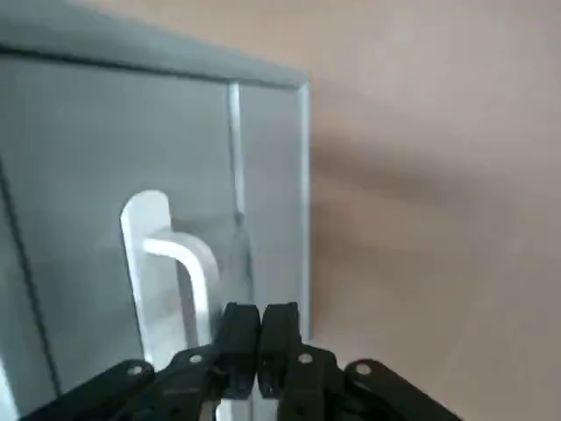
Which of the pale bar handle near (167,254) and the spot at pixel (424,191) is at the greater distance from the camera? The spot at pixel (424,191).
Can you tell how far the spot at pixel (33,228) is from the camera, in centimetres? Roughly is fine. 11 cm.
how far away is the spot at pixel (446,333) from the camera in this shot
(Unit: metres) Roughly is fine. 0.39 m.
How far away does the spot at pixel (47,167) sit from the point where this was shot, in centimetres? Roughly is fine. 11 cm.
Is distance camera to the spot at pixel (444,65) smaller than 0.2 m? No.
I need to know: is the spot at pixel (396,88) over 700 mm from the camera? No.
